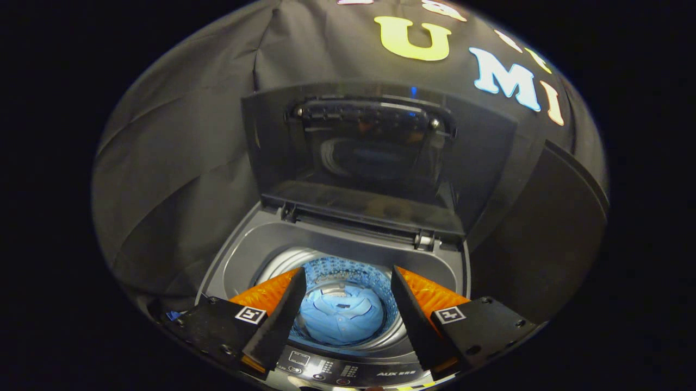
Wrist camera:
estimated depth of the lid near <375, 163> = 21.2 cm.
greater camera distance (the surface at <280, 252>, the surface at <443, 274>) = The surface at <280, 252>.
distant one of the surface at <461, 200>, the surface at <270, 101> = The surface at <461, 200>.
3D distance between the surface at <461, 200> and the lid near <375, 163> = 13.1 cm.
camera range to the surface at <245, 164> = 58.4 cm.
